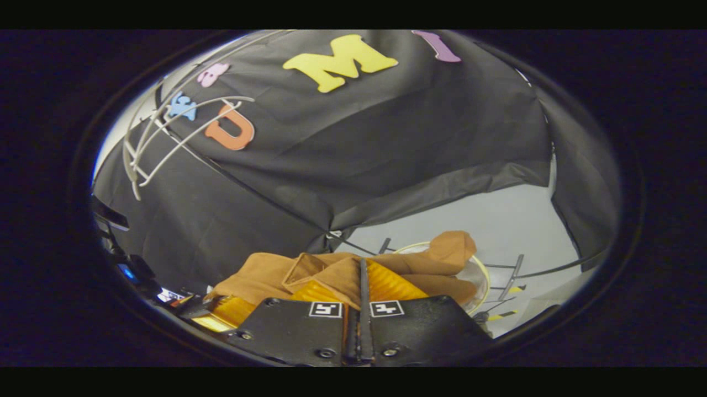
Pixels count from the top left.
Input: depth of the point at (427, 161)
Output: 91.0 centimetres
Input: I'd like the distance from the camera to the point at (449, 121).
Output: 64.7 centimetres
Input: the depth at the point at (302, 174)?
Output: 119.9 centimetres
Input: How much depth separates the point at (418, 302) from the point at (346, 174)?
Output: 105.5 centimetres
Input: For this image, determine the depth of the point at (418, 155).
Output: 88.9 centimetres
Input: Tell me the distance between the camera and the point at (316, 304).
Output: 8.0 centimetres
